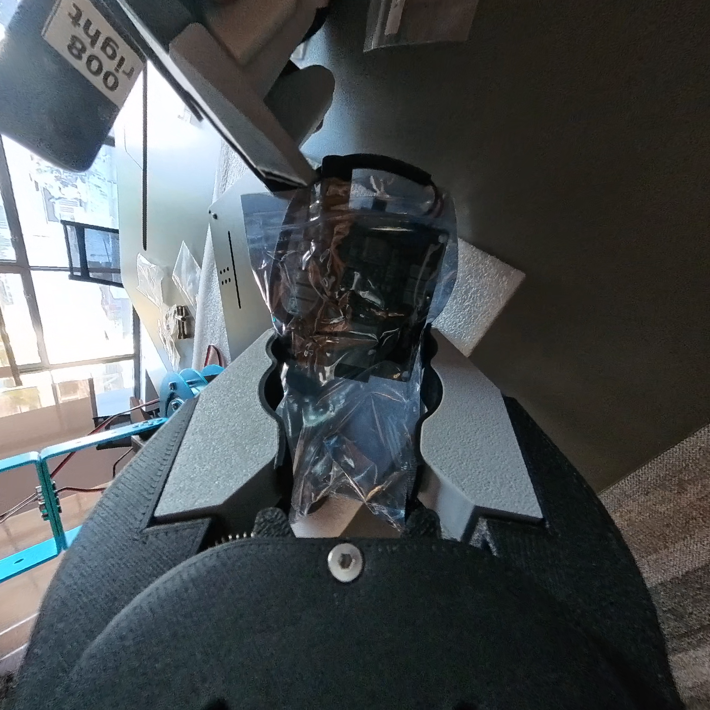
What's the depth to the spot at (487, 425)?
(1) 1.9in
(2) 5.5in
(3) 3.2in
(3)
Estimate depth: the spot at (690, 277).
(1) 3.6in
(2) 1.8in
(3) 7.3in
(1)
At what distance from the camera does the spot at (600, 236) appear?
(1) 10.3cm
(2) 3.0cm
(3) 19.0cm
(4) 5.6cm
(1)
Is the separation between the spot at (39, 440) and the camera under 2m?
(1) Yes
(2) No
(2)
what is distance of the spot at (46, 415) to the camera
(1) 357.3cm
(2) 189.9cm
(1)
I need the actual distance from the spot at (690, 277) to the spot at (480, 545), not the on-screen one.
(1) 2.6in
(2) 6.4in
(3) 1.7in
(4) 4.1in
(4)
